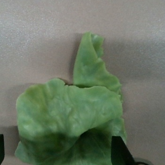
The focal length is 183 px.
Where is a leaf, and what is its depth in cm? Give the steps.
Location: (70, 125)
Endpoints: (16, 109), (122, 109)
Size in the image = 122 - 16 = 106 px
True size: about 8.0 cm
Distance = focal length * true size / size in the image = 183 * 8.0 / 106 = 13.8 cm
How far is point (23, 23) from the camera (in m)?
0.15
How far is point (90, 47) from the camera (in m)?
0.14
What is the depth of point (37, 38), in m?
0.15
